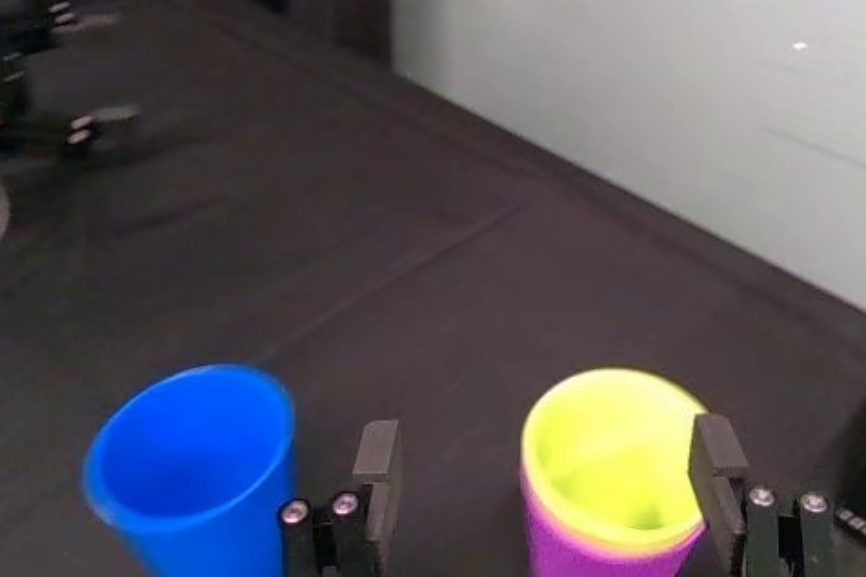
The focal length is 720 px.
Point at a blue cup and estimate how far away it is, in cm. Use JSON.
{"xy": [193, 485], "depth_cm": 28.1}
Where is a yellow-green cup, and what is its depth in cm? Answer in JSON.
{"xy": [612, 465], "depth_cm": 27.6}
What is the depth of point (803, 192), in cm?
70.4
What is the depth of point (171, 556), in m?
0.225
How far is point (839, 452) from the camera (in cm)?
34.1
